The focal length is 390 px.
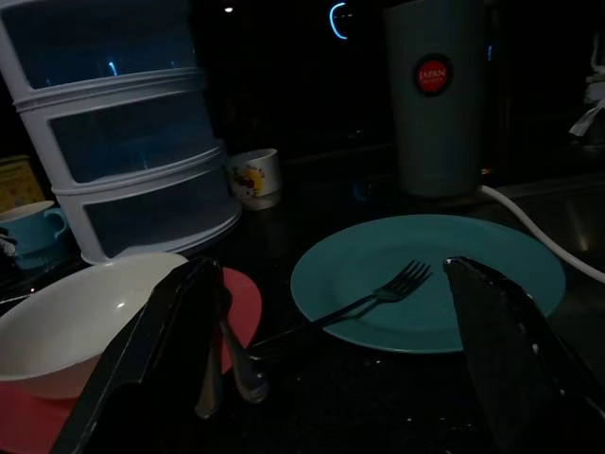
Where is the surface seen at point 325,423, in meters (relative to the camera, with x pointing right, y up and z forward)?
(0.012, -0.111, 0.213)

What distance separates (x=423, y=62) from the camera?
1.483 feet

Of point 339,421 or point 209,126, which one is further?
point 209,126

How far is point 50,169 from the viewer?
442 mm

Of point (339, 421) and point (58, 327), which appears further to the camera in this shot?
point (58, 327)

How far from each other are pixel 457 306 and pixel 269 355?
0.193 metres

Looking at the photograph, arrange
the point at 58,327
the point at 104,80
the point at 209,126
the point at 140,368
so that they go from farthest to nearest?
the point at 209,126, the point at 104,80, the point at 58,327, the point at 140,368

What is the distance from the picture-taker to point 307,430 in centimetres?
21.0

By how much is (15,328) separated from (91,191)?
0.644 feet

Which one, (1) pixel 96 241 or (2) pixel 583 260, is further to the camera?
(1) pixel 96 241

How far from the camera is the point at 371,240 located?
0.410 m

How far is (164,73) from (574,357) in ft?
1.556

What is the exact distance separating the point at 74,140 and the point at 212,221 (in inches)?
7.53

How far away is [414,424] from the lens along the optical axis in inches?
7.99

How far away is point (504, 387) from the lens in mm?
77

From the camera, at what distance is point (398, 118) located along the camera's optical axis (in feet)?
1.673

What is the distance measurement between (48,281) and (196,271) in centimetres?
49.7

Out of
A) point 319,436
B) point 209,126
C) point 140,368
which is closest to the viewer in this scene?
point 140,368

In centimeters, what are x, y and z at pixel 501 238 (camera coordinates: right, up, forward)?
(18.1, -1.3, 35.1)

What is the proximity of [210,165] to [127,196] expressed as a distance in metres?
0.108

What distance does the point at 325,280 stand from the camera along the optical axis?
34.4 centimetres

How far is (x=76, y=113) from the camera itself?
0.415 m

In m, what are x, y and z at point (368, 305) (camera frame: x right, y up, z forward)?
(0.051, -0.064, 0.306)
